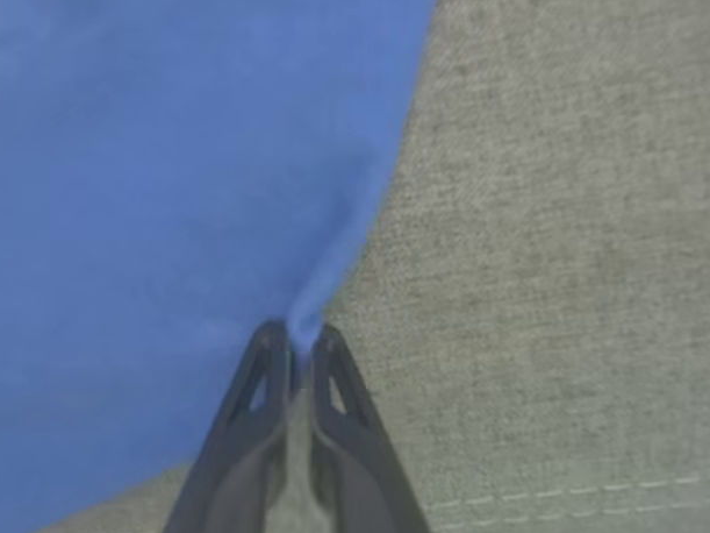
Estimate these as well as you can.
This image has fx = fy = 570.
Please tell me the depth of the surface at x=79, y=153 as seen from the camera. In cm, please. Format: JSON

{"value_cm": 9.7}

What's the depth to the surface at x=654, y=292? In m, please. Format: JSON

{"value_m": 0.102}

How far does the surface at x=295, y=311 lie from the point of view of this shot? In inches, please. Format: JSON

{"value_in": 3.9}

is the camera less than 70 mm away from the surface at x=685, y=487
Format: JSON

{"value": false}

